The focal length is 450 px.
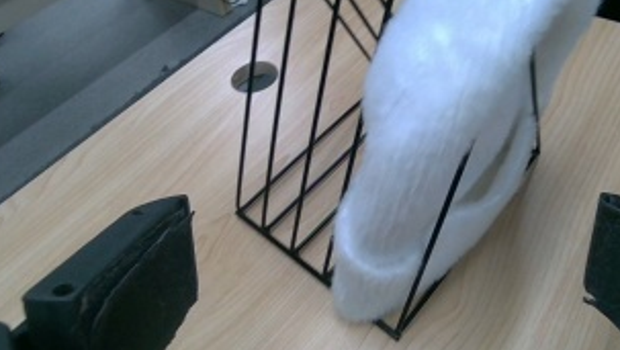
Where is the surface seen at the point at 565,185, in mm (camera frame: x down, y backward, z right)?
(8, -322, 194)

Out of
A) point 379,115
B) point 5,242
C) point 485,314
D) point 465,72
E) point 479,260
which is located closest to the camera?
point 465,72

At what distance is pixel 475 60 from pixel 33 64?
6.158 ft

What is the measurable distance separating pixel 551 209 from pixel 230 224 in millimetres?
243

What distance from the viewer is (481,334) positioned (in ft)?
0.88

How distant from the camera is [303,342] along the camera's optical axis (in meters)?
0.28

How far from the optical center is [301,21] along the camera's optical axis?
517mm

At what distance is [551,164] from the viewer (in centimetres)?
33.6

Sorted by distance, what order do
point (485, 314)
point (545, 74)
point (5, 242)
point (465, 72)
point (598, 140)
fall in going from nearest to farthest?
point (465, 72)
point (545, 74)
point (485, 314)
point (598, 140)
point (5, 242)

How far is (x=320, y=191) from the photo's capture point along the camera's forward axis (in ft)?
1.17

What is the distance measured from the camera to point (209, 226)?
35.8 centimetres

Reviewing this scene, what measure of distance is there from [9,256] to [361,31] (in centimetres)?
39.0

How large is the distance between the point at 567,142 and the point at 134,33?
1.67 m

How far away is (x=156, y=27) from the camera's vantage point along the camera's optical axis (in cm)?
170.0

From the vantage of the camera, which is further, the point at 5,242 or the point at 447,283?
the point at 5,242

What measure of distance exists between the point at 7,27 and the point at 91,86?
0.34 m

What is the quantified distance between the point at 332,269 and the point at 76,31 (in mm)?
1815

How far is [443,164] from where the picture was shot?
0.563 feet

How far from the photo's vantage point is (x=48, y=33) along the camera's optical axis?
1.79 m

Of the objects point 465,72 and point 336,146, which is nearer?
point 465,72

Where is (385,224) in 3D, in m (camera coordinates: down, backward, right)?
(0.023, -0.205, 0.035)

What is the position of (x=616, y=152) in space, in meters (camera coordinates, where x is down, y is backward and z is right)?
(-0.018, -0.331, 0.242)

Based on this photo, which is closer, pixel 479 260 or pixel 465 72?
pixel 465 72
